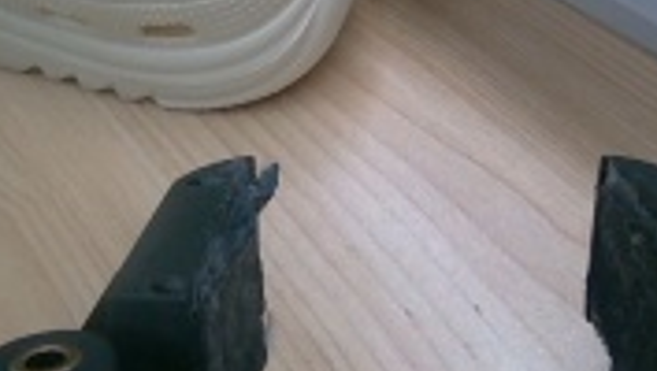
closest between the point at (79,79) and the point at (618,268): The point at (618,268).
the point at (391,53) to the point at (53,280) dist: 4.9 inches.
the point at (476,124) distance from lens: 9.4 inches.
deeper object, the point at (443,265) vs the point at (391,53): The point at (391,53).
